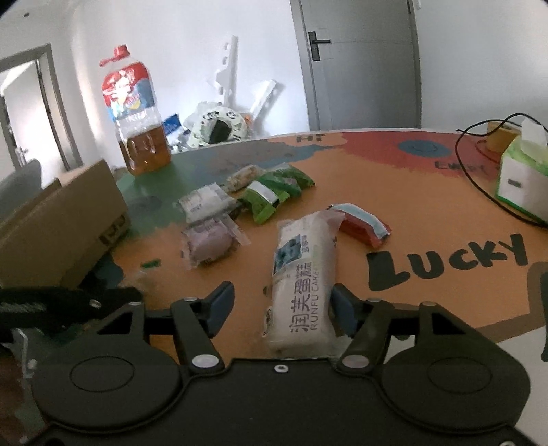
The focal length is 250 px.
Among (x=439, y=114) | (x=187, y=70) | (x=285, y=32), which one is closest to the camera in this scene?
(x=439, y=114)

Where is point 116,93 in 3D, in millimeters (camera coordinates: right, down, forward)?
(-328, -263, 378)

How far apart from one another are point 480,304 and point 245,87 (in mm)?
1920

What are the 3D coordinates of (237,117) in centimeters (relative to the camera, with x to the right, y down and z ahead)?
(-28.0, -69.6, 152.0)

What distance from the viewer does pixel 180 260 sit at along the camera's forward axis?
0.23 m

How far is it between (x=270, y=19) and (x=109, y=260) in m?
1.83

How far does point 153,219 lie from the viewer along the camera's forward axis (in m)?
0.31

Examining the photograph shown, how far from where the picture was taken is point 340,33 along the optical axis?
134.2 centimetres

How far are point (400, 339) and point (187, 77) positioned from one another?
2116 mm

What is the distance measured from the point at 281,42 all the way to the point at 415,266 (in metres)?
1.82

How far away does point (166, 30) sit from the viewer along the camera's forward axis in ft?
4.61

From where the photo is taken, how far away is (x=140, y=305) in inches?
3.23

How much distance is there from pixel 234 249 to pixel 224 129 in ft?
5.18

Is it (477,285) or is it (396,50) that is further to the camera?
(396,50)

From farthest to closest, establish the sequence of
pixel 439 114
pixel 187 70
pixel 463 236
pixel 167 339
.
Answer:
pixel 187 70, pixel 439 114, pixel 463 236, pixel 167 339

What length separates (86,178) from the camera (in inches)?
8.72

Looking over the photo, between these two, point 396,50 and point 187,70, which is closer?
point 396,50

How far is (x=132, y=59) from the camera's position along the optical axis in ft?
1.22

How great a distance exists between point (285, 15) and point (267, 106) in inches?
28.39

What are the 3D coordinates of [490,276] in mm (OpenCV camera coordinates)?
(165, 39, 150)

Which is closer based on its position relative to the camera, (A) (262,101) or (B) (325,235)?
(B) (325,235)

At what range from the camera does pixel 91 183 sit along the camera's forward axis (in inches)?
8.99

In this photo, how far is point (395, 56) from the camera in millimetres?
1361
